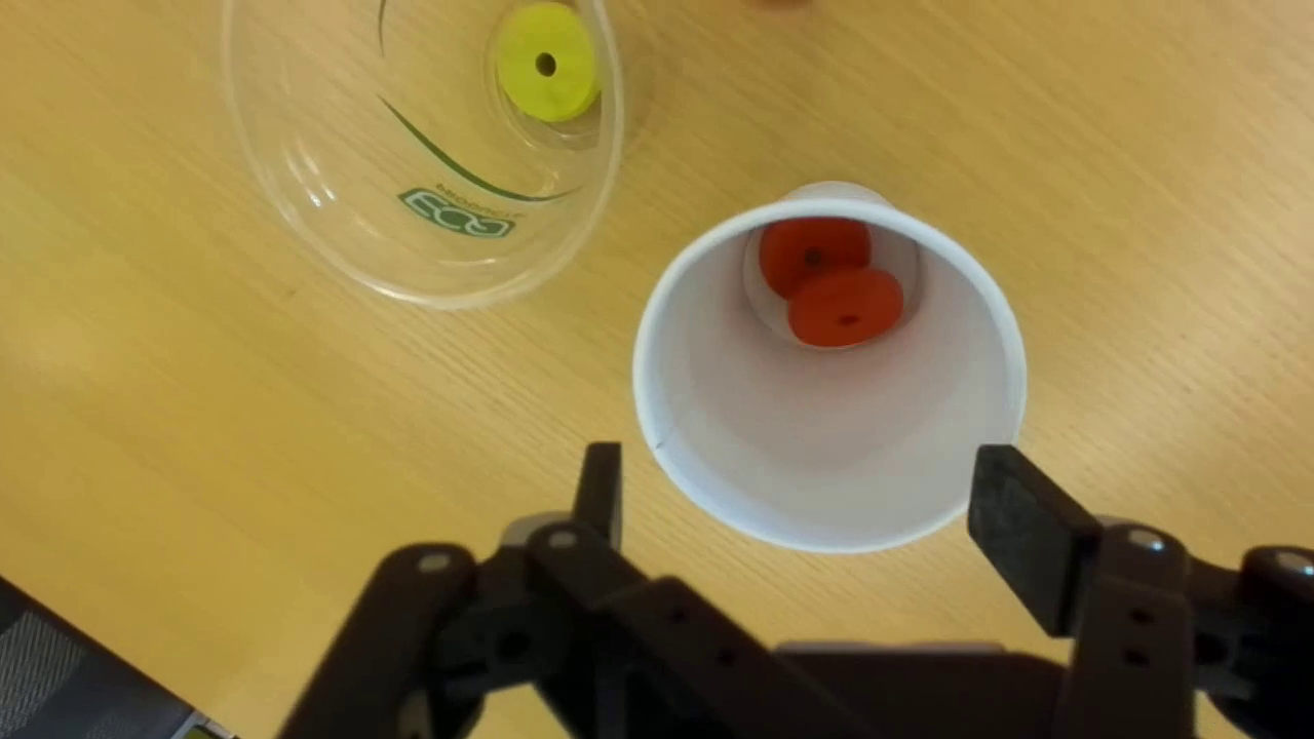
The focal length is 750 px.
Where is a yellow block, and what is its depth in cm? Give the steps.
Pixel: (546, 92)
Edge pixels: (495, 67), (596, 58)
Size in pixels = sqrt((596 - 495)**2 + (67 - 58)**2) = 101 px
Actual size ~ 3.5 cm
Depth = focal length * actual size / size in pixels = 750 * 3.5 / 101 = 26.0 cm
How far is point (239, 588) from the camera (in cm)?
42.3
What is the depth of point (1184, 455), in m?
0.27
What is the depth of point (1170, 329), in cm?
25.6
